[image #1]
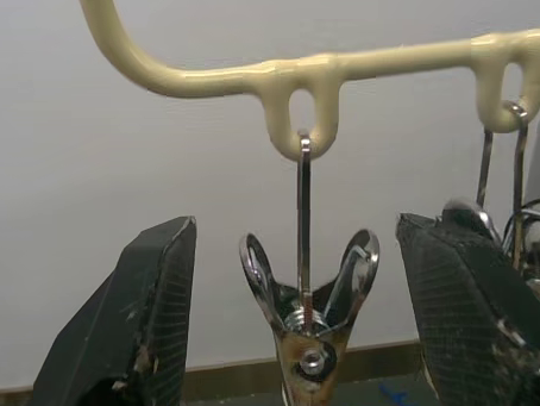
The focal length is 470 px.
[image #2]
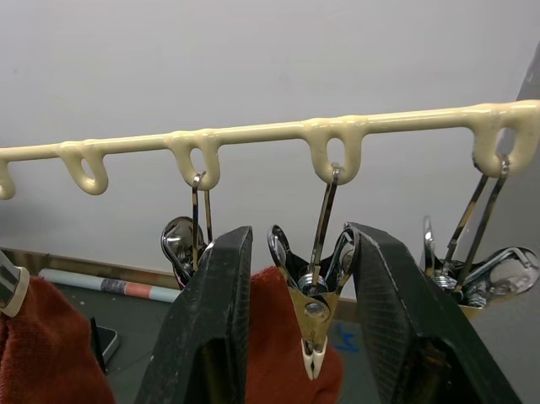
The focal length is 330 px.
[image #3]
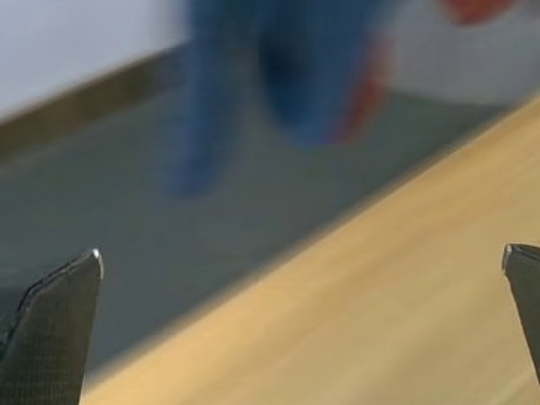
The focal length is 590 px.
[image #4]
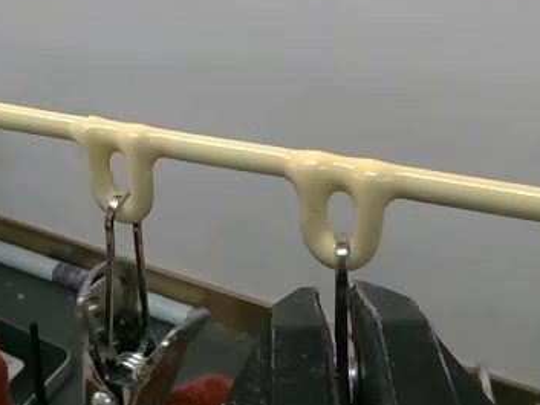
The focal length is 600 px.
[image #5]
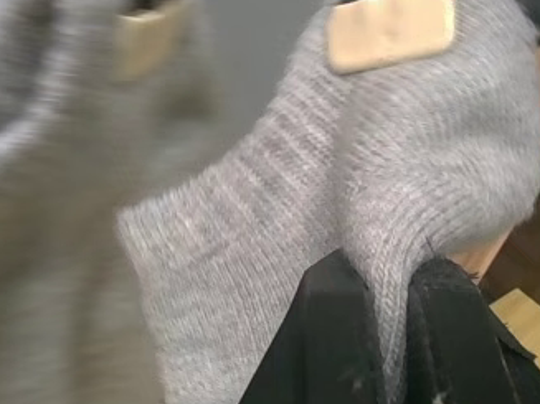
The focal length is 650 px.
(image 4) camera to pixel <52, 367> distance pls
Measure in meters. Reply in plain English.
Relative to the camera, pixel <52, 367> sits at a depth of 0.995 metres.
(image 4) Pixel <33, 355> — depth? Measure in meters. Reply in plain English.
The distance from the camera to pixel <33, 355> is 0.928 metres.
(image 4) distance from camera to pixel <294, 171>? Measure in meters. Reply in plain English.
From the look of it, pixel <294, 171> is 0.132 metres from the camera.
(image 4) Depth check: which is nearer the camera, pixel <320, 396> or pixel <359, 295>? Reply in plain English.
Comparing pixel <320, 396> with pixel <359, 295>, the nearer to the camera is pixel <320, 396>.
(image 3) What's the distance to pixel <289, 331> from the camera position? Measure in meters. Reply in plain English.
Pixel <289, 331> has a depth from the camera of 0.235 metres.
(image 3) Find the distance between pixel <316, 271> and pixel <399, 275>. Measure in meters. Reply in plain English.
Measured in 3D, the distance from pixel <316, 271> to pixel <399, 275> is 0.035 metres.
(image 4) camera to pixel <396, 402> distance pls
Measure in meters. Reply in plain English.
Seen from the camera, pixel <396, 402> lies at a depth of 0.067 metres.
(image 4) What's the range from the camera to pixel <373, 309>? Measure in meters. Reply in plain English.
The image puts pixel <373, 309> at a depth of 0.085 metres.
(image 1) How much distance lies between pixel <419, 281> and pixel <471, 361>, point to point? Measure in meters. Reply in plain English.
The distance from pixel <419, 281> to pixel <471, 361> is 0.026 metres.
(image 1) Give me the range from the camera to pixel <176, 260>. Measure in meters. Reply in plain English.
The depth at pixel <176, 260> is 0.081 metres.
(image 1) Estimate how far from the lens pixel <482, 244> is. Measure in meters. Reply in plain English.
Pixel <482, 244> appears at a camera distance of 0.081 metres.
